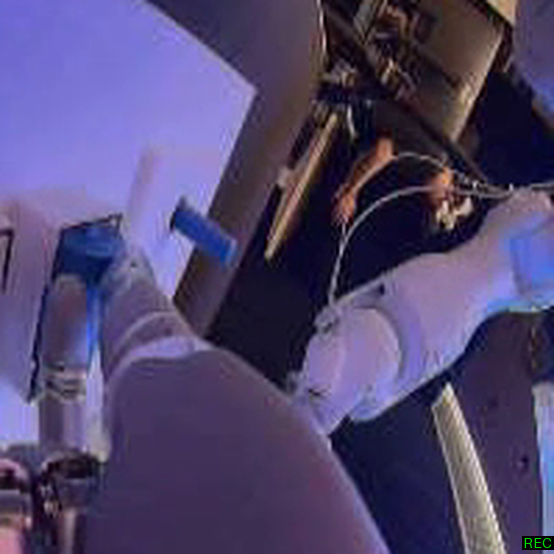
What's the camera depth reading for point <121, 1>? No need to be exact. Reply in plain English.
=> The range from the camera to point <121, 1> is 12 centimetres.
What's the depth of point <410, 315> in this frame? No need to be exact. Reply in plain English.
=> The range from the camera to point <410, 315> is 43 centimetres.
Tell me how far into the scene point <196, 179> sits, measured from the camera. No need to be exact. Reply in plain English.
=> The estimated depth of point <196, 179> from the camera is 27 centimetres.
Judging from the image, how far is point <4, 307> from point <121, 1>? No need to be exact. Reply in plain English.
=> The real-world distance between point <4, 307> and point <121, 1> is approximately 10 centimetres.
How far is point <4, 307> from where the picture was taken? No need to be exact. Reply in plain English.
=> Point <4, 307> has a depth from the camera of 10 centimetres.
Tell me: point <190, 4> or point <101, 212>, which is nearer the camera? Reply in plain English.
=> From the camera's viewpoint, the closer of point <190, 4> and point <101, 212> is point <101, 212>.
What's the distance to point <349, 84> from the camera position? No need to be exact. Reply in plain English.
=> From the viewpoint of this photo, point <349, 84> is 74 centimetres away.
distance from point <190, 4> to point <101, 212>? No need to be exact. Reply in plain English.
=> Going straight from point <190, 4> to point <101, 212> covers 10 centimetres.
